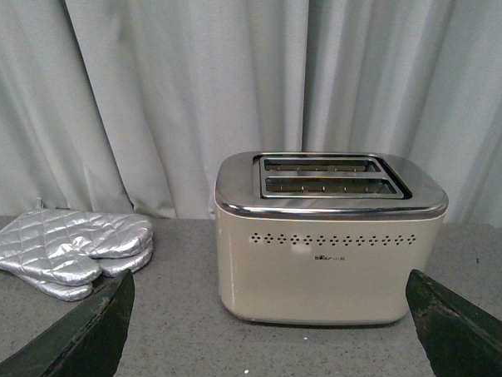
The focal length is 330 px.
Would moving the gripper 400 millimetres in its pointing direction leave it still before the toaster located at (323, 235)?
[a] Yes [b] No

[b] No

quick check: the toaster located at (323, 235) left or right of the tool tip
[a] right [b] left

[a] right

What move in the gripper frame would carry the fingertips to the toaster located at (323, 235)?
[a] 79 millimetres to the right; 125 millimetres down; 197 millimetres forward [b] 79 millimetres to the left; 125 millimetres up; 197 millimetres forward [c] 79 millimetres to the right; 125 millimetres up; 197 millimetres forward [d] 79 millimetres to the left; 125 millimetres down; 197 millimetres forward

[a] 79 millimetres to the right; 125 millimetres down; 197 millimetres forward

